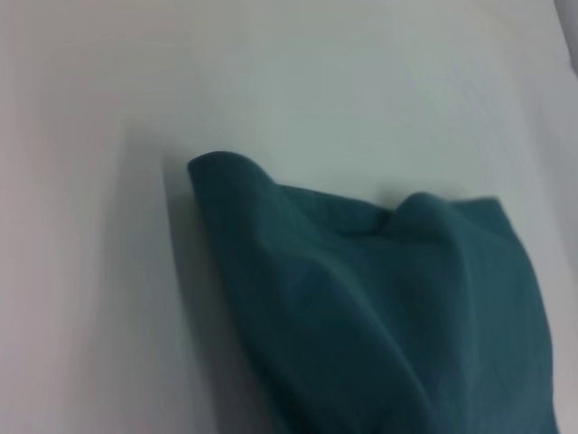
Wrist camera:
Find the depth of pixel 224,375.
Approximately 21.5 centimeters.

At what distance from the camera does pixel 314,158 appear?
Approximately 29.3 centimeters.

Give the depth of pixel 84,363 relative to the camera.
Approximately 17.9 centimeters.

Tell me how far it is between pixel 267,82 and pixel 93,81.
Approximately 9.8 centimeters.

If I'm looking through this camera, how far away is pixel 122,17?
Approximately 23.0 centimeters.

